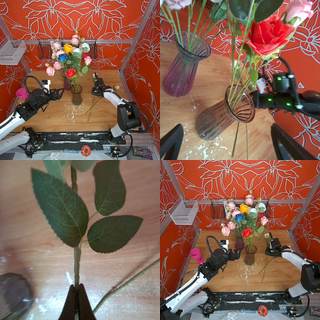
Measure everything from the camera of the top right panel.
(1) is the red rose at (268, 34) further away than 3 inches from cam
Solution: Yes
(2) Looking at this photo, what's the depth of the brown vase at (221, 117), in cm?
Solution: 24.8 centimeters
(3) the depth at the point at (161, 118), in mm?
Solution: 261 millimeters
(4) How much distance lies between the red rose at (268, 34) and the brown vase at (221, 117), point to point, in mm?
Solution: 217 millimeters
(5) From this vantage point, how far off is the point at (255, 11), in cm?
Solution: 12.9 centimeters
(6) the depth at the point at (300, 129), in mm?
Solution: 677 millimeters
